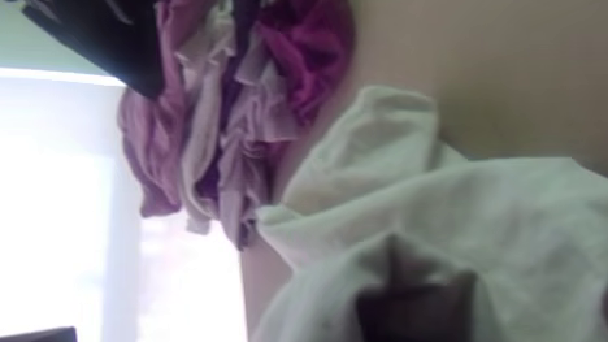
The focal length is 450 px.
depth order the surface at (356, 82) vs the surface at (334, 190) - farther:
surface at (356, 82)
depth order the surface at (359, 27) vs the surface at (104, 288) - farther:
surface at (104, 288)
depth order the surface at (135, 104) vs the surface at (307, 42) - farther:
surface at (135, 104)
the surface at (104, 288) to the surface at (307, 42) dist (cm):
51
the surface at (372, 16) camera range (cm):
33
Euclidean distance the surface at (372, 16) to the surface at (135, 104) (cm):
28
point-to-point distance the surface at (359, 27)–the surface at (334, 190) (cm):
18
